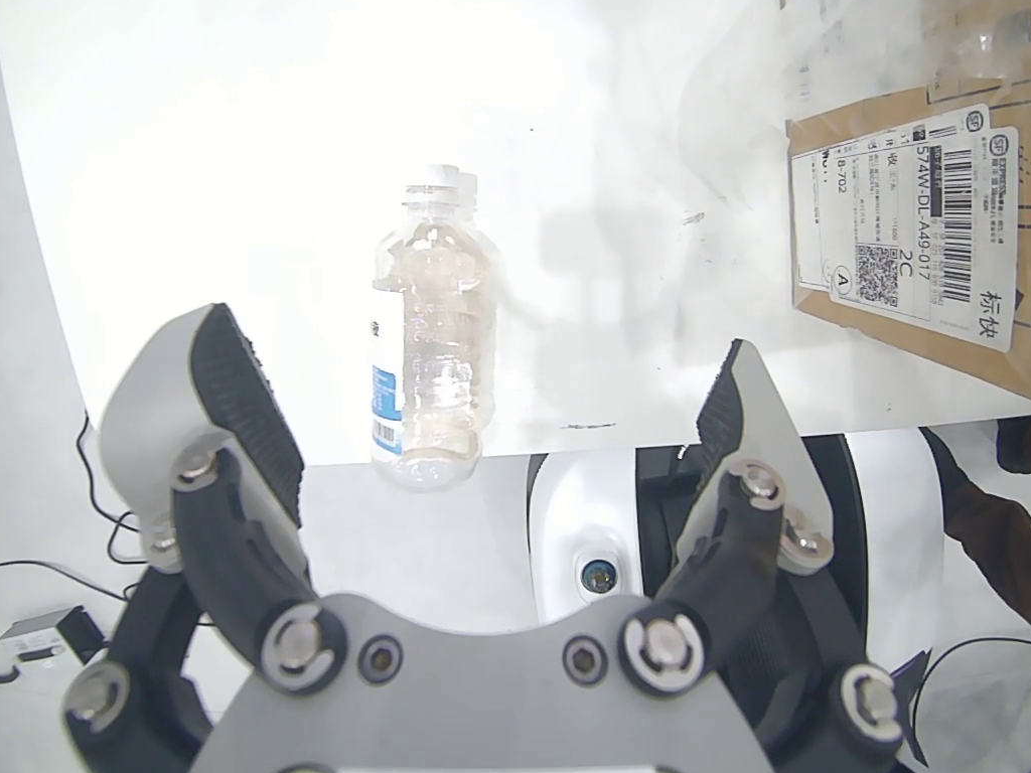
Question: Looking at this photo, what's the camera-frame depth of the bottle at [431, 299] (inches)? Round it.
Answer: 11 in

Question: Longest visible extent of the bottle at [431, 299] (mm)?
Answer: 188 mm

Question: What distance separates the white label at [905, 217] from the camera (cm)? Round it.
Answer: 19 cm

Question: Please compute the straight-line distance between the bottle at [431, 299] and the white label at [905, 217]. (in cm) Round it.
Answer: 22 cm

